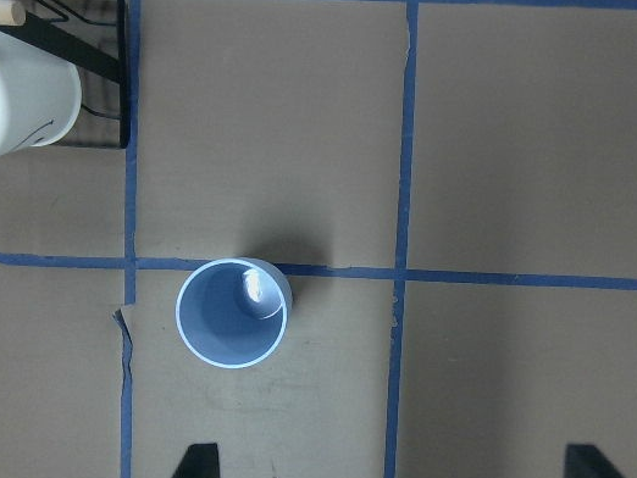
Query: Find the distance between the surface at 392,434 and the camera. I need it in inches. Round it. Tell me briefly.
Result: The estimated depth of the surface at 392,434 from the camera is 20 in.
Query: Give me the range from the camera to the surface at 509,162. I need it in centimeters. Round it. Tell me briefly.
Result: In camera coordinates, the surface at 509,162 has a depth of 49 cm.
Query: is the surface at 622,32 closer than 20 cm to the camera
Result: nope
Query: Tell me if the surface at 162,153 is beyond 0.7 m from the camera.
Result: nope
